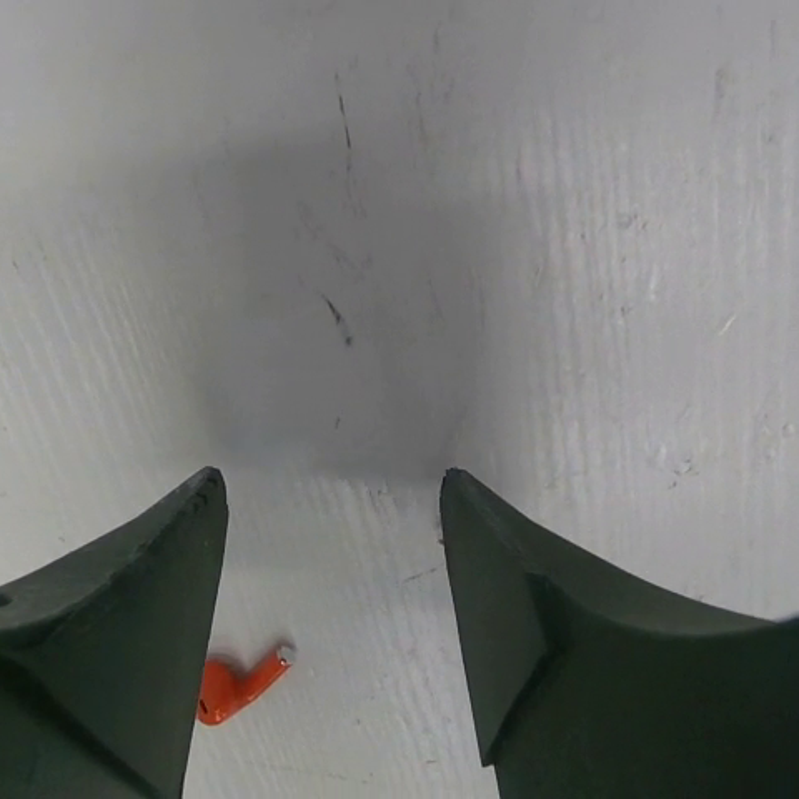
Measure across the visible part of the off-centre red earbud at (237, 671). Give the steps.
Real size: about 1.4 cm
Edge pixels: (227, 656), (257, 698)
Size in the image = sqrt((257 - 227)^2 + (698 - 656)^2) = 52 px
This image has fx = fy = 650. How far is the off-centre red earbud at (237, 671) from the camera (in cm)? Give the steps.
Depth = focal length * real size / size in the image = 650 * 1.4 / 52 = 17.5 cm
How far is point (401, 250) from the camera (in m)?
0.138
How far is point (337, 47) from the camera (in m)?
0.125
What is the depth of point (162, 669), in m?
0.095
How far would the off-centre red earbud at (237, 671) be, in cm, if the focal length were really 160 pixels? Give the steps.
Depth = focal length * real size / size in the image = 160 * 1.4 / 52 = 4.3 cm
